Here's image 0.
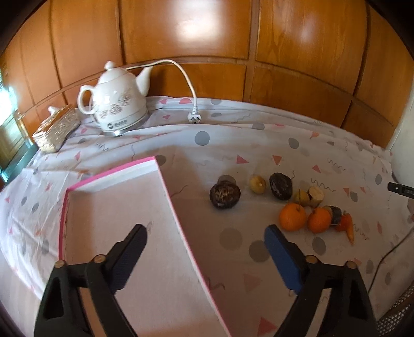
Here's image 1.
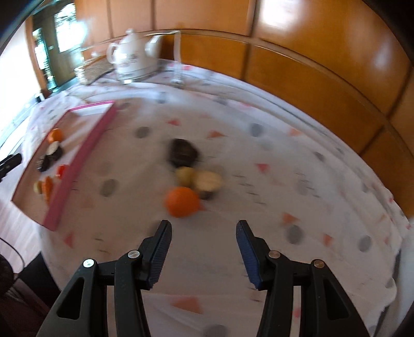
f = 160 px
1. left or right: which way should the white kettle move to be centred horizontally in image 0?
right
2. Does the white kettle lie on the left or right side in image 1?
left
